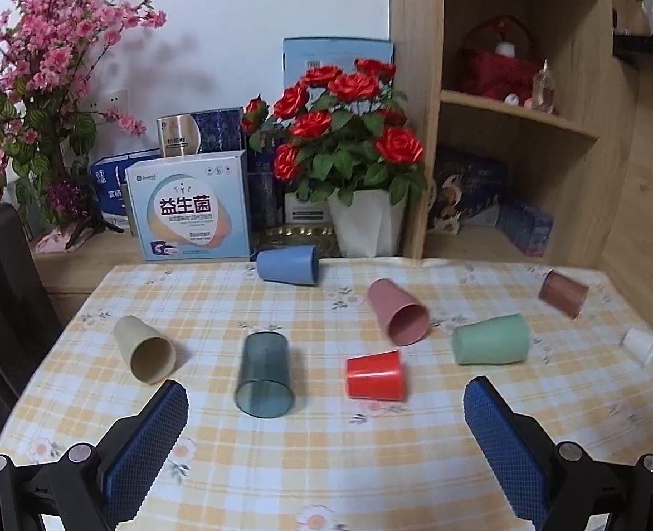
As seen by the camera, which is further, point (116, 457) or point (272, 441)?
point (272, 441)

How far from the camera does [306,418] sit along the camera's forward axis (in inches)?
14.75

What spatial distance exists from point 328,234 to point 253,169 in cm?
24.4

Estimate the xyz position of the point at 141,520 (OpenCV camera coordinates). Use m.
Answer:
(-0.188, 0.255, 0.237)

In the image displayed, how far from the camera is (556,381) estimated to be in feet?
1.335

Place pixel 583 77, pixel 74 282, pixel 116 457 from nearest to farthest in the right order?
1. pixel 116 457
2. pixel 583 77
3. pixel 74 282

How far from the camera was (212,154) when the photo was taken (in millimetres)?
688

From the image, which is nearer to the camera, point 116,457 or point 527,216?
point 116,457

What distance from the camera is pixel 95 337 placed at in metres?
0.472

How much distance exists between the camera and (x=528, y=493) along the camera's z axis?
61mm

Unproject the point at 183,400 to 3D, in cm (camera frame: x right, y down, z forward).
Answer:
(-5.0, 4.6, 10.5)

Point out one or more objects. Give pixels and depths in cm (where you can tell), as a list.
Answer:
- brown translucent cup (564,294): 53.7 cm
- pink cup (396,310)
- white box (190,212): 70.5 cm
- green cup (491,339): 42.1 cm
- wooden shelf (516,123): 85.3 cm
- blue cup (286,264): 59.4 cm

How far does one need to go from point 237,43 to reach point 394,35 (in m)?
0.408

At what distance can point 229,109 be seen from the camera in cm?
71.0

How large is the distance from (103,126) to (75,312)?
0.576 m

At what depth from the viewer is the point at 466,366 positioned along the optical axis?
0.446 m

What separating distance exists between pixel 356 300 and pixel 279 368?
0.246 m

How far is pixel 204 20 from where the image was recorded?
0.718 metres
